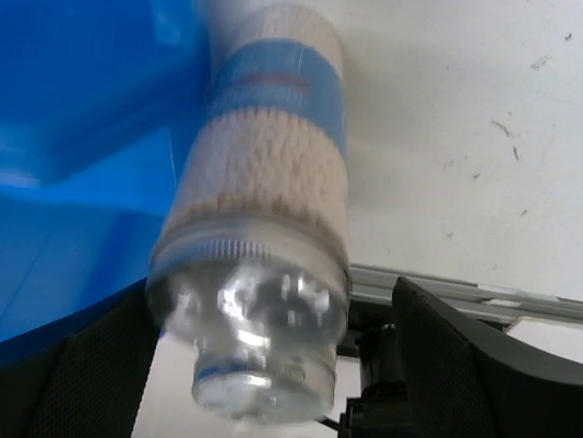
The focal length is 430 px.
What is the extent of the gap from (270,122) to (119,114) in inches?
1.99

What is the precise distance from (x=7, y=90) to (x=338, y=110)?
0.111 meters

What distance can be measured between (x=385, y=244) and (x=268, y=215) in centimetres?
22.2

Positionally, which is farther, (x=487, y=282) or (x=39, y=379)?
(x=487, y=282)

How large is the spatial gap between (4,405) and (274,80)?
12.9 cm

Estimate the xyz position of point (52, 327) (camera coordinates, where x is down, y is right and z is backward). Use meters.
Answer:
(0.025, -0.055, -0.097)

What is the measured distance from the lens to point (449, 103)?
233mm

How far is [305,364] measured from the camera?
0.148 metres

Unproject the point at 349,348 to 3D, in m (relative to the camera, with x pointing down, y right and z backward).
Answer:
(0.135, 0.061, -0.439)

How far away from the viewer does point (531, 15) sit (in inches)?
7.79

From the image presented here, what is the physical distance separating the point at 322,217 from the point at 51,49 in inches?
4.16

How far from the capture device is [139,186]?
0.933ft

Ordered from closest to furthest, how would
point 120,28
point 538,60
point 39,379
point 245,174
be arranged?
point 39,379 < point 245,174 < point 120,28 < point 538,60

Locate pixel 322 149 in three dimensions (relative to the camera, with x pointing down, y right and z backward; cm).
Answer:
(-2.3, 1.0, -14.2)

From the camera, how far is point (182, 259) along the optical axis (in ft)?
0.356

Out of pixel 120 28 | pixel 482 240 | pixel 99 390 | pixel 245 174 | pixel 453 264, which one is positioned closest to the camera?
pixel 99 390

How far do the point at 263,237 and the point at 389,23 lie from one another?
14.7 cm

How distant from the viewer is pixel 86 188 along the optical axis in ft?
0.949

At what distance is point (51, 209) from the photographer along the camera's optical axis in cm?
28.8

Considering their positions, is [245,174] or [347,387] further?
[347,387]

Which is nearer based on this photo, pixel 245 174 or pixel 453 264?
pixel 245 174

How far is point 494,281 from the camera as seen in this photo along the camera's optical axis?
347 mm

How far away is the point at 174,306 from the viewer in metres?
0.115
